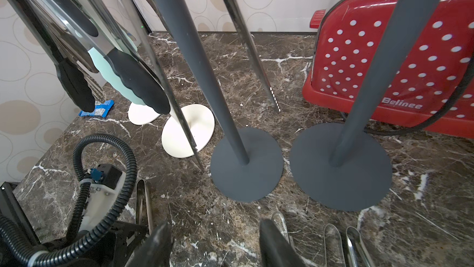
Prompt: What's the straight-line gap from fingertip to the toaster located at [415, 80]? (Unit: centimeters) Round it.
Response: 31

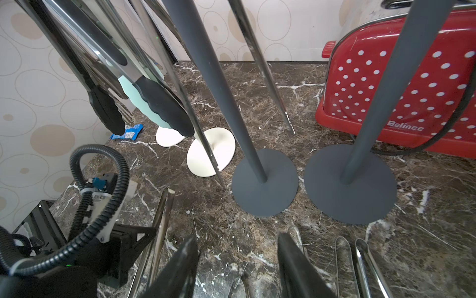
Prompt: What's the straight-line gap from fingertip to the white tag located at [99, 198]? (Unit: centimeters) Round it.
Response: 25

